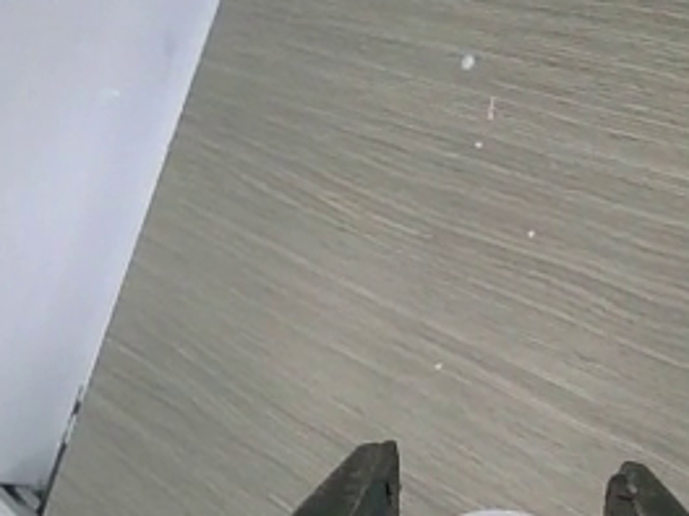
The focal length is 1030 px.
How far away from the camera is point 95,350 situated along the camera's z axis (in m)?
0.68

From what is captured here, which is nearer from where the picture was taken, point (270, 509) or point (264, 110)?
point (270, 509)

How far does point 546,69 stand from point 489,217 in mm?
69

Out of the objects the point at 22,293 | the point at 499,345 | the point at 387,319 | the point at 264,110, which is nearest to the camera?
the point at 499,345

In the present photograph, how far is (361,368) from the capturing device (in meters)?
0.49

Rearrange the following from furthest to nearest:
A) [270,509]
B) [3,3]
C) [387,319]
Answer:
[3,3] > [270,509] > [387,319]

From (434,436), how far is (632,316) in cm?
11.0

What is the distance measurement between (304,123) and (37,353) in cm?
27.5

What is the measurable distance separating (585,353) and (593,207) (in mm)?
60

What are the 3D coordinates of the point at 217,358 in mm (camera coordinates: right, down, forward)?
(-67, 55, 572)

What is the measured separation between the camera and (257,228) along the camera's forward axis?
0.57m

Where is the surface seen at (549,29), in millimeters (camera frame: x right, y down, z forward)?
(90, -99, 449)

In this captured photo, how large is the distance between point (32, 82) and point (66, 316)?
152 mm

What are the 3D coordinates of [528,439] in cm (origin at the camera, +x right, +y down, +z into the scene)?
(7.5, 7.4, 40.8)

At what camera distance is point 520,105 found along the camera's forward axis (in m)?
0.45

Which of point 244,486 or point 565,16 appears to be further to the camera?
point 244,486

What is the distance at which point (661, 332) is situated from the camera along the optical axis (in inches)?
14.72

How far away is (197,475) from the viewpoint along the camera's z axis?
0.56 m

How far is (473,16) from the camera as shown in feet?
1.59

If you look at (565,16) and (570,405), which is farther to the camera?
(565,16)

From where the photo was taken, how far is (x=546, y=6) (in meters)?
0.45

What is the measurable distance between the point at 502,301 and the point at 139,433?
26.9cm

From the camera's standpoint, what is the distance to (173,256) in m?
0.62
